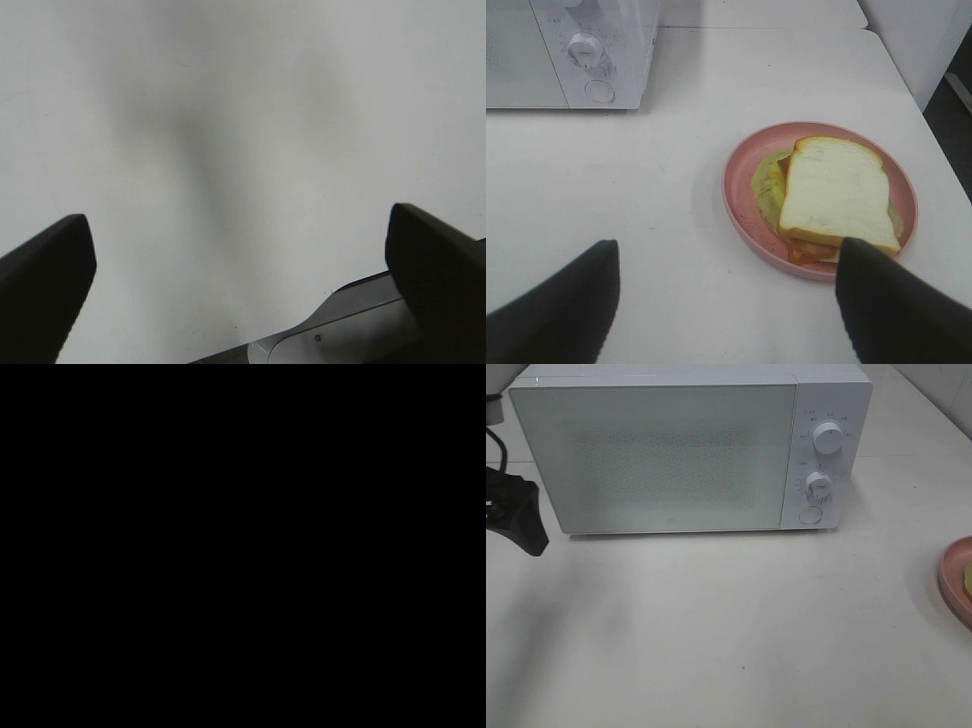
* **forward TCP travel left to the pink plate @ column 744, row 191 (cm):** 29.4
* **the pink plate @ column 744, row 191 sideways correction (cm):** right 2.4
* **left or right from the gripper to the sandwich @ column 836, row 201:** right
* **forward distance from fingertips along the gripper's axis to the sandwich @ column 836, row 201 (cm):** 23.3
